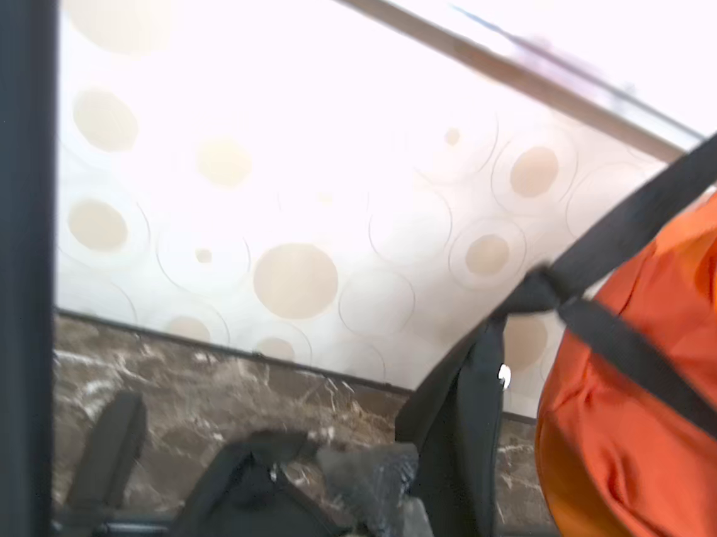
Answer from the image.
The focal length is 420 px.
Of the point at x=30, y=147 and the point at x=387, y=171, the lower depth value goes to the point at x=30, y=147.
As the crow flies, the point at x=607, y=35 to the point at x=479, y=114 is 14.3 cm.
Relative to the camera, the point at x=569, y=110 sits at a depth of 45.7 cm.
